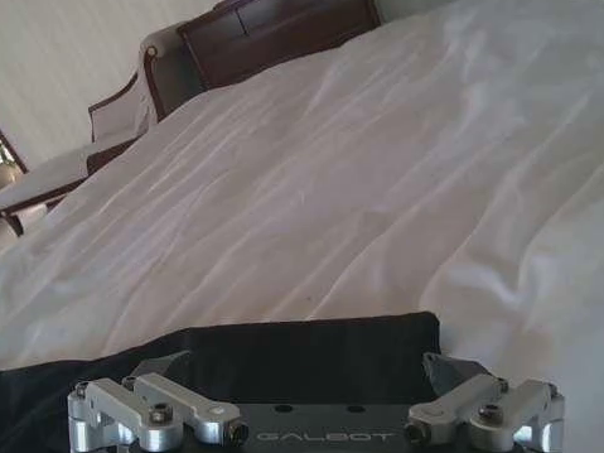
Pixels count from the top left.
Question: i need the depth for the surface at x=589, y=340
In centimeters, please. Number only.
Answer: 27.1

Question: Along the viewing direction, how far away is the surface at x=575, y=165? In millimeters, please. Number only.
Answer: 418

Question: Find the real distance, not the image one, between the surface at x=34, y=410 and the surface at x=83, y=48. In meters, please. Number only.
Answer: 3.919

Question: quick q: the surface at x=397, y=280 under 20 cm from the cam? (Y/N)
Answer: N

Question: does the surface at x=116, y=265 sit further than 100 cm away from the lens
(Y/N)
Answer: N

